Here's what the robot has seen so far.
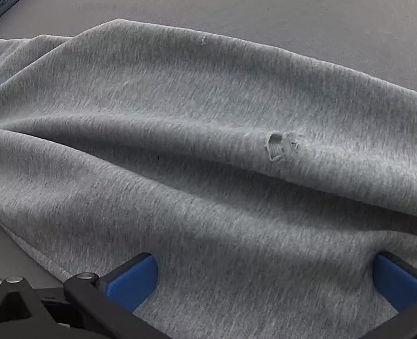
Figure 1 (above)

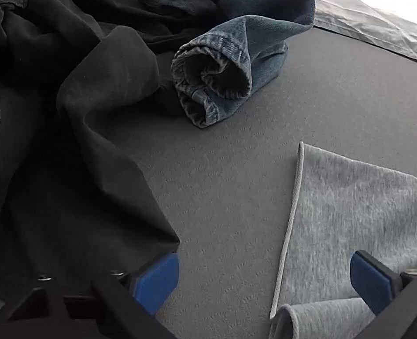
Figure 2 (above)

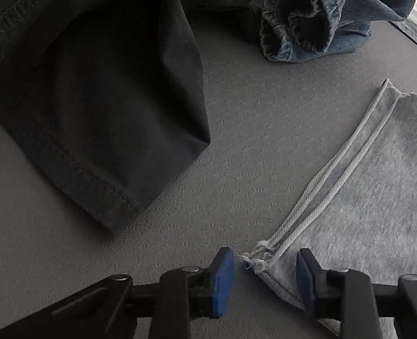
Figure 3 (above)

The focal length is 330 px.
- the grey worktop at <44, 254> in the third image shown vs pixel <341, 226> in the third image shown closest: grey worktop at <44, 254> in the third image shown
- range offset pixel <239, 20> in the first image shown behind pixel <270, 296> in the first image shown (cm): 8.7
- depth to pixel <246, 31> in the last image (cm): 28.7
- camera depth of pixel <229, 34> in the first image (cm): 21.4
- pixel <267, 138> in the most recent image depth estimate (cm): 23.5
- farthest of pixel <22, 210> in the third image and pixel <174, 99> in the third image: pixel <174, 99> in the third image
